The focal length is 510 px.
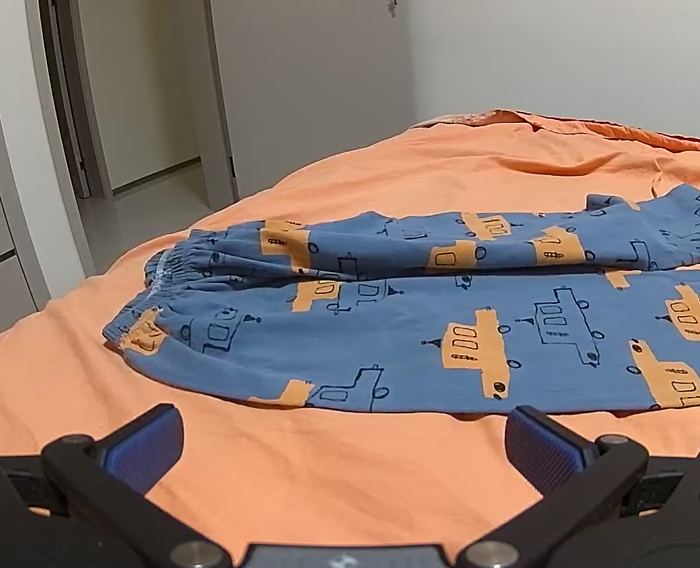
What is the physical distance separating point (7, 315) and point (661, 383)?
176.0 cm

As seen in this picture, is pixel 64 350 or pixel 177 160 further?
pixel 177 160

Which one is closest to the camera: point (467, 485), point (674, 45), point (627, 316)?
point (467, 485)

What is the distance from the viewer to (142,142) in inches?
122.96

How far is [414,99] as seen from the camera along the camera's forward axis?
6.524 ft

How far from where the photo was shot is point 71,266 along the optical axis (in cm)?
160.0

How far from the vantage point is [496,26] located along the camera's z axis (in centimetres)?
169.2

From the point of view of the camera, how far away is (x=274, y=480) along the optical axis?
23.7 centimetres

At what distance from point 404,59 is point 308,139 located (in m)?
0.539

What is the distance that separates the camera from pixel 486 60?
1.786 metres

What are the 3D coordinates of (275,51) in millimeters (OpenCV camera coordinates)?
(-310, -974, 1931)

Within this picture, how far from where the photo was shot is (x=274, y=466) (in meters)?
0.244

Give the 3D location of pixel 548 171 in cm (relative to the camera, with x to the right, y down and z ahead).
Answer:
(27.3, -15.6, 64.5)

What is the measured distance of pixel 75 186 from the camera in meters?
3.105

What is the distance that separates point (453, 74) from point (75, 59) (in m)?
2.363

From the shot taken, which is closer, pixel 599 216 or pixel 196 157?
pixel 599 216

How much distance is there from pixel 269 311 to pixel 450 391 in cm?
16.2

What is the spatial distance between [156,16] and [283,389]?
11.368 ft

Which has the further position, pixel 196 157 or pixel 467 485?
pixel 196 157

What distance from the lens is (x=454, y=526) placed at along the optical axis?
0.204 metres

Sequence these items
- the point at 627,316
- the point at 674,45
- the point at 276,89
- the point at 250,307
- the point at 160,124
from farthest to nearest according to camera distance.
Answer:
the point at 160,124 → the point at 276,89 → the point at 674,45 → the point at 250,307 → the point at 627,316

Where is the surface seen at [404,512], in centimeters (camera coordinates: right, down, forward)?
(2.5, 10.5, 21.5)

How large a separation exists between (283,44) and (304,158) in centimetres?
51.3
